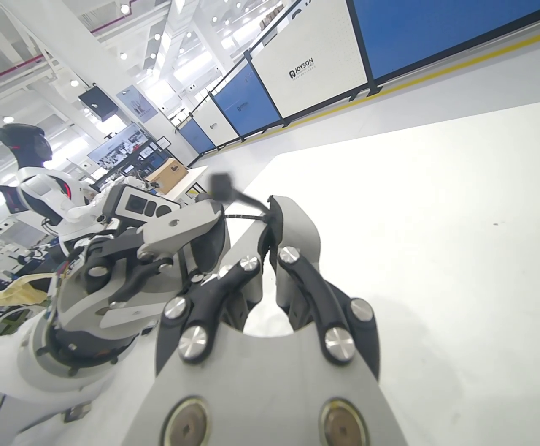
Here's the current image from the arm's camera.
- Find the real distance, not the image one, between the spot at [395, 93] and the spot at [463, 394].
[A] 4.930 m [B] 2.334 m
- B
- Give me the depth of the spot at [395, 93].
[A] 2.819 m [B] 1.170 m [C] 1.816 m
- C
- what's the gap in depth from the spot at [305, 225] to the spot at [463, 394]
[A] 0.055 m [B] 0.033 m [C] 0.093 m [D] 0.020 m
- B
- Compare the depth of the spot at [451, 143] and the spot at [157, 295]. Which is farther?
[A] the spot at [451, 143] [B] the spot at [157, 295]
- A
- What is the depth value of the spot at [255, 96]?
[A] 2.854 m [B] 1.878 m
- A
